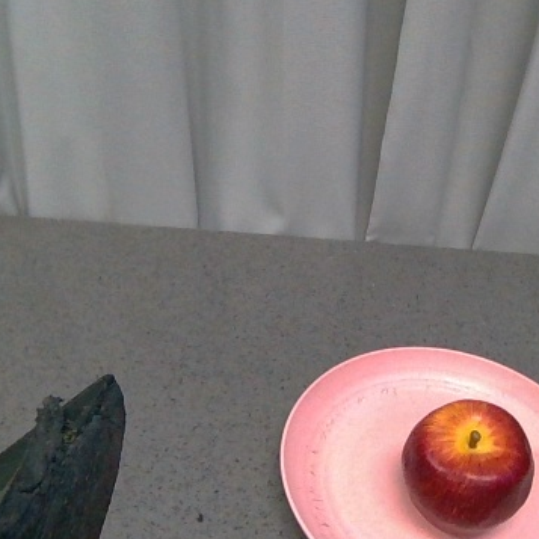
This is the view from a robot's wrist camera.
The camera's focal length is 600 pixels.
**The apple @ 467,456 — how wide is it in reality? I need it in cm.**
8.1

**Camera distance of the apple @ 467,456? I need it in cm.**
35.7

